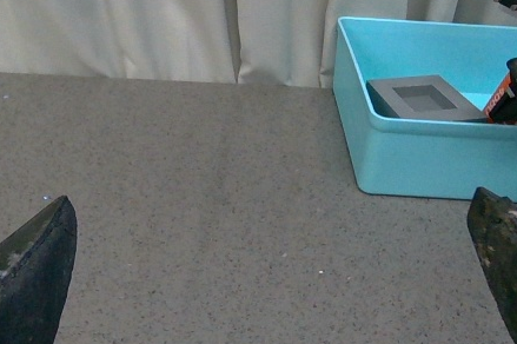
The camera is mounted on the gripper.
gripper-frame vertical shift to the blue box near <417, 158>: 8 in down
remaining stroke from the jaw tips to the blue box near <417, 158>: 12 in
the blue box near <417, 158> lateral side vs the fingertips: right
